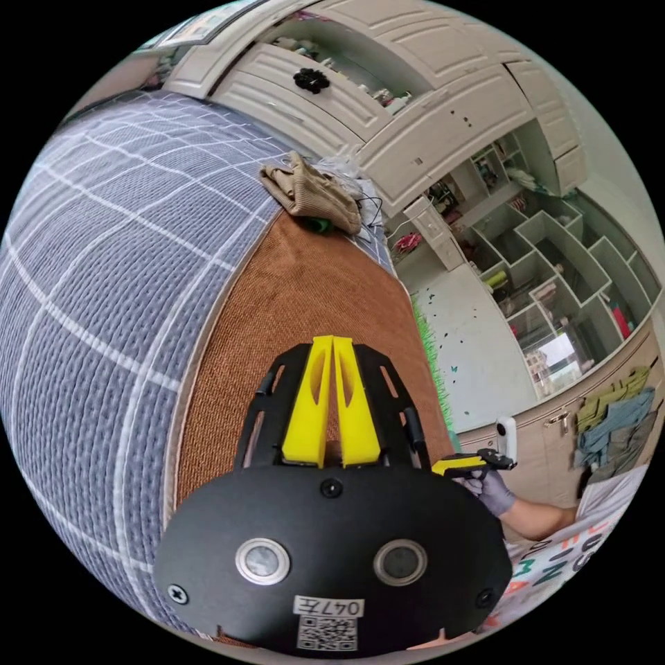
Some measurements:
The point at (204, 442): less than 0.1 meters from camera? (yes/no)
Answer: No
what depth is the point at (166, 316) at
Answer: From the viewpoint of this photo, the point at (166, 316) is 0.26 meters away.
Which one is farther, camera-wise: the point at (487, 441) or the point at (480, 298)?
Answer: Of the pair the point at (487, 441) and the point at (480, 298), the one farther out is the point at (480, 298).
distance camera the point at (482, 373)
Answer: In this image, the depth of the point at (482, 373) is roughly 1.87 meters.
